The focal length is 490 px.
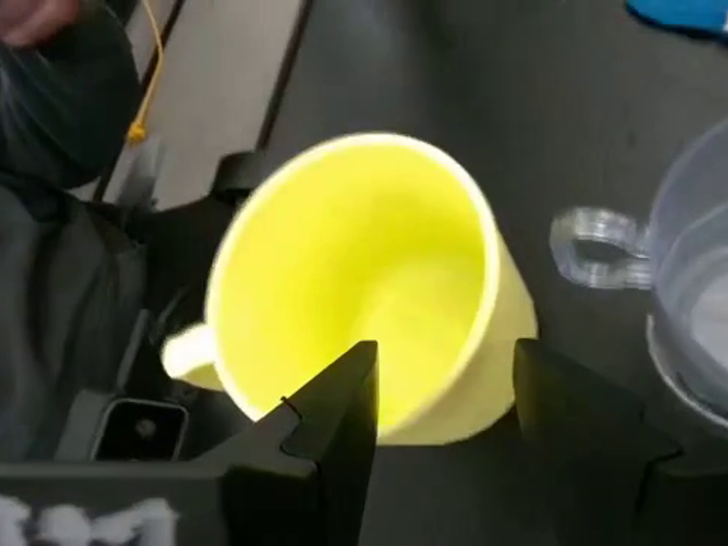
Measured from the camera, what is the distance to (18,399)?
523 mm

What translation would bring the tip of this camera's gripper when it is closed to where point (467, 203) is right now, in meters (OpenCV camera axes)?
(0.010, -0.037, 0.023)

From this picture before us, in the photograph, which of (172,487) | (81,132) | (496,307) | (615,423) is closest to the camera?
(172,487)

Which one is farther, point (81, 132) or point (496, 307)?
point (81, 132)

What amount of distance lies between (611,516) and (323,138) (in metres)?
0.250

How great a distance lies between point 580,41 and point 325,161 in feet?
0.523

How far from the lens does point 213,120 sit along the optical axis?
1857 millimetres

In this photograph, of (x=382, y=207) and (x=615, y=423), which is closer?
(x=615, y=423)

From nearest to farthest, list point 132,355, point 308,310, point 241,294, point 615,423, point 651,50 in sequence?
1. point 615,423
2. point 241,294
3. point 308,310
4. point 651,50
5. point 132,355

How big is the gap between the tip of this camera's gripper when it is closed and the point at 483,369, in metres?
0.017

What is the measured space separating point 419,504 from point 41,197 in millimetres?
626

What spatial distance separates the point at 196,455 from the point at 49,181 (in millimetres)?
534

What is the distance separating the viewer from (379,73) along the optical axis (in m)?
0.278

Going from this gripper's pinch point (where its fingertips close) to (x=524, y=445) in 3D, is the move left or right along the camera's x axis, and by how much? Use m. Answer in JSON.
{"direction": "right", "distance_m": 0.042}

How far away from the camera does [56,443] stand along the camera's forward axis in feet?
1.790

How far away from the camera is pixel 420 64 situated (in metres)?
0.266

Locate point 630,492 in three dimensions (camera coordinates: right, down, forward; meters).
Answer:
(0.034, 0.028, 0.059)

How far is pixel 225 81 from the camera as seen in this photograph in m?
1.907

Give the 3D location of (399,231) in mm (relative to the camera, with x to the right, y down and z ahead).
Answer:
(13, -15, 171)

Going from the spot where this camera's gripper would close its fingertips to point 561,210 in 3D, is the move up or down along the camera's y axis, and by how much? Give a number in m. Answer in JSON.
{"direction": "up", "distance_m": 0.045}

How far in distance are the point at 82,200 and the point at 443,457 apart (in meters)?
0.712

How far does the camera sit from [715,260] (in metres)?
0.149

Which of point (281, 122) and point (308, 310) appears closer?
point (308, 310)

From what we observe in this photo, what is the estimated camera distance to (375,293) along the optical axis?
189 millimetres

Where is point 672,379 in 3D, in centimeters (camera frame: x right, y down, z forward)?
(10.9, 3.8, 16.3)

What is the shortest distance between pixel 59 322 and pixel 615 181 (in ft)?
1.897

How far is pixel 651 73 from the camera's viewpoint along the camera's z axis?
203 millimetres
